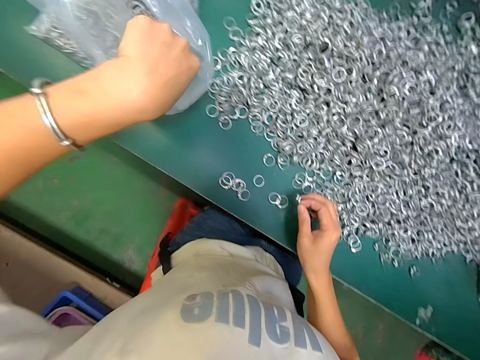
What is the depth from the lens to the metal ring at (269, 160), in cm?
37.8
